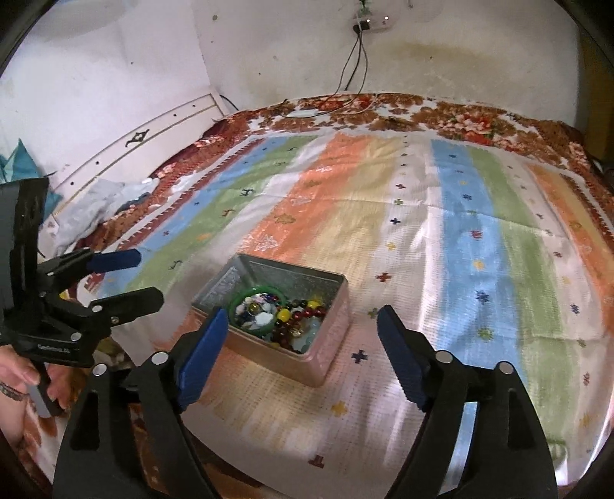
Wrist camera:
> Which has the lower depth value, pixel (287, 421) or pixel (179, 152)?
pixel (287, 421)
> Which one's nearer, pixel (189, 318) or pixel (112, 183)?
pixel (189, 318)
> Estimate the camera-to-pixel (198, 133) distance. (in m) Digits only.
1.064
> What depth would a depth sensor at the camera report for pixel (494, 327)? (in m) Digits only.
0.199
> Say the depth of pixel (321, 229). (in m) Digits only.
0.384
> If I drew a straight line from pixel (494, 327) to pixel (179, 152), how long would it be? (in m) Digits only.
1.224
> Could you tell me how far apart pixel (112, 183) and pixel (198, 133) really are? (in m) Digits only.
0.560
